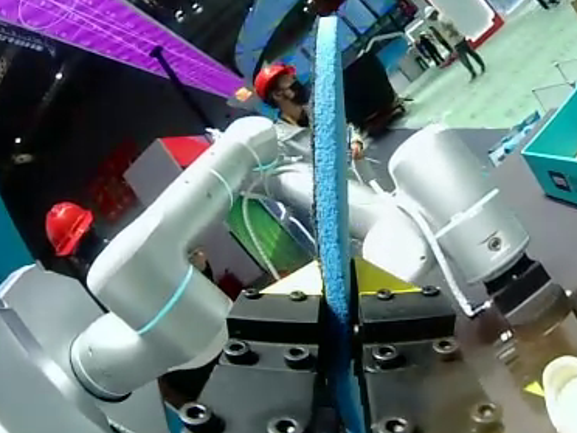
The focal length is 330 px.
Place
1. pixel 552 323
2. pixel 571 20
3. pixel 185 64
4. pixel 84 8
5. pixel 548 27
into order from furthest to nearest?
pixel 185 64 > pixel 84 8 > pixel 548 27 > pixel 571 20 > pixel 552 323

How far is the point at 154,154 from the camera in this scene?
5230 millimetres

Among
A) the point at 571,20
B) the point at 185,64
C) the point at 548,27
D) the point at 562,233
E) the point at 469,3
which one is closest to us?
the point at 562,233

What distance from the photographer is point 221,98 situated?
8139 mm

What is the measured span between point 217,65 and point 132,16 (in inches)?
110.60

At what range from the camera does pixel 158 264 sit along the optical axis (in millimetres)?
372

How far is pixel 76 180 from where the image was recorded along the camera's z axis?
630.9cm

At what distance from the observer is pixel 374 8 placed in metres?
6.727

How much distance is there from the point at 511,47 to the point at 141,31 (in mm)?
8022

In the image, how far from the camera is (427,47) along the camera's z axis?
662.3 centimetres

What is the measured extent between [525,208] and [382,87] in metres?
6.859

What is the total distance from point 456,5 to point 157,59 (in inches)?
306.79

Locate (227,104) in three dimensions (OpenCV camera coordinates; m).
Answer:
(-1.669, -2.851, 8.184)

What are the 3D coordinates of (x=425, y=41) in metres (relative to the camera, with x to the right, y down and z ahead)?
(3.282, -4.166, 6.598)

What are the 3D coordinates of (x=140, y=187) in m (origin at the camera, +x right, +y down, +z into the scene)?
(-2.582, -0.387, 5.311)

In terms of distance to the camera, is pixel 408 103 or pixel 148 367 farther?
pixel 408 103

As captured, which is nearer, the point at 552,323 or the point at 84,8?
the point at 552,323

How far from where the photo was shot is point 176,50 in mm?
7515

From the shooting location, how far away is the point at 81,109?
256.31 inches

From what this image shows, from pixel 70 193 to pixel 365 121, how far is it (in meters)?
6.989

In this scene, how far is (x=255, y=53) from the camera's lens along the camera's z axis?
7.646 m

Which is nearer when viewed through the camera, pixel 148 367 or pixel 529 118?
pixel 148 367

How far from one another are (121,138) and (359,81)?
18.722ft
